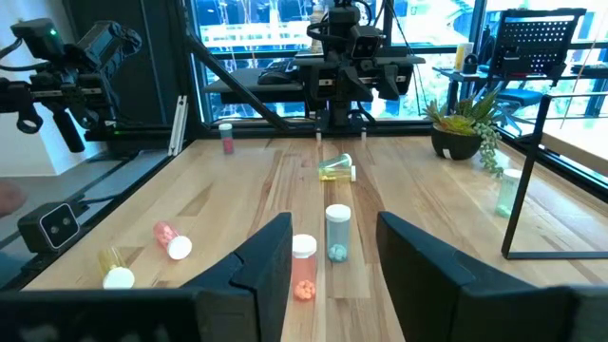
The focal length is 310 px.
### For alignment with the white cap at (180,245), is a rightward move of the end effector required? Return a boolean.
False

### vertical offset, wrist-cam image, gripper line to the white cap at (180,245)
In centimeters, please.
down by 15.0

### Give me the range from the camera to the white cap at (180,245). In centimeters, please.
35.6

